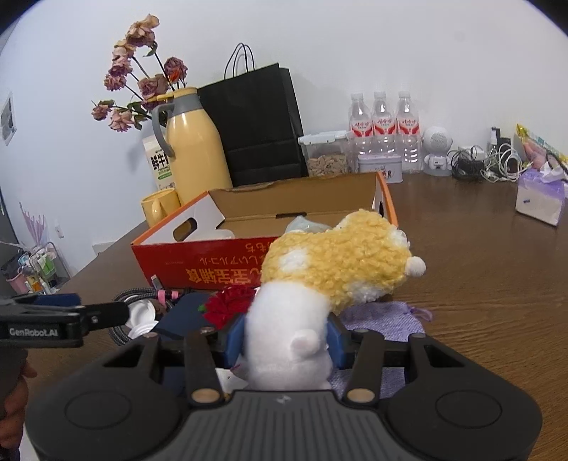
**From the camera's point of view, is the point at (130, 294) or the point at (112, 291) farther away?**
The point at (112, 291).

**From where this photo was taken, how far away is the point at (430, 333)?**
7.7 inches.

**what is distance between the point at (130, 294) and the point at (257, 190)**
11.7 inches.

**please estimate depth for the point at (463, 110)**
20.6 inches.

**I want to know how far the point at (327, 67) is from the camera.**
22.6 inches.

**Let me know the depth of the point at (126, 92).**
28.4 inches.

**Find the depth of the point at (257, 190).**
18.8 inches.

